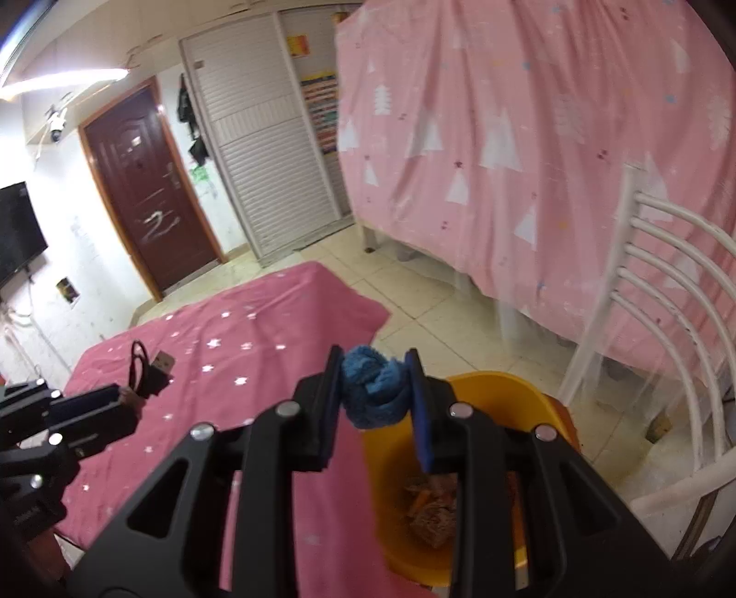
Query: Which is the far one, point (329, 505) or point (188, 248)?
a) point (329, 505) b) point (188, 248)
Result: b) point (188, 248)
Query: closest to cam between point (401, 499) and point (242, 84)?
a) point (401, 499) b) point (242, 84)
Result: a) point (401, 499)
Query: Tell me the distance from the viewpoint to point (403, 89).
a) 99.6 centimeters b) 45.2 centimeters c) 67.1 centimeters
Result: a) 99.6 centimeters
